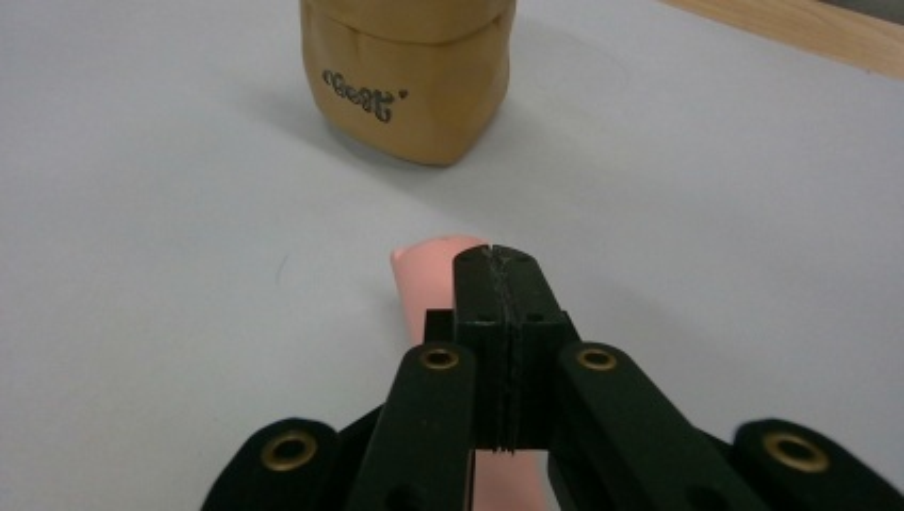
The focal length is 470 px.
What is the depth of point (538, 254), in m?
0.171
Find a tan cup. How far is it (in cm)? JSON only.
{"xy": [406, 58], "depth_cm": 14.8}
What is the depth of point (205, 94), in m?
0.217
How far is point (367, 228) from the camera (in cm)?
17.7
